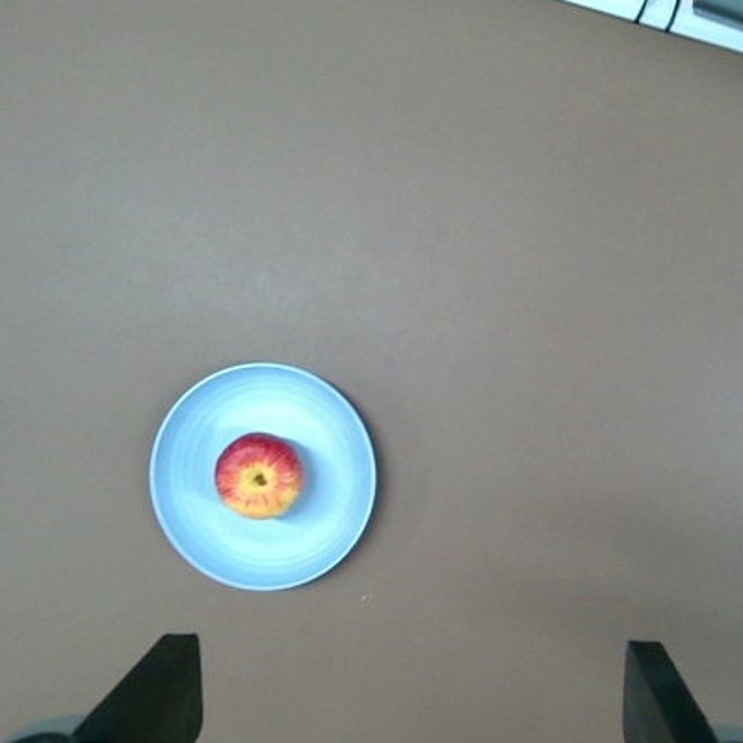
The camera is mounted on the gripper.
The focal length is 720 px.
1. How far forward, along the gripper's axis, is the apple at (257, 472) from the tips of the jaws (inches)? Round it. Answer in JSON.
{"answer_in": 16}
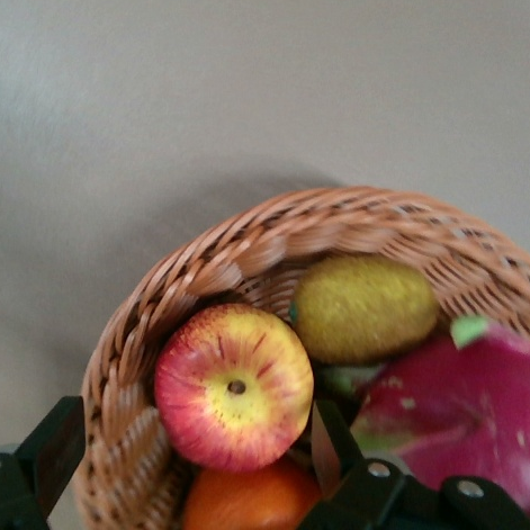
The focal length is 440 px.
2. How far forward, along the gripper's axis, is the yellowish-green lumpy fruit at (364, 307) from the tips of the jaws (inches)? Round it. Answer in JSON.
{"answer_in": 1}
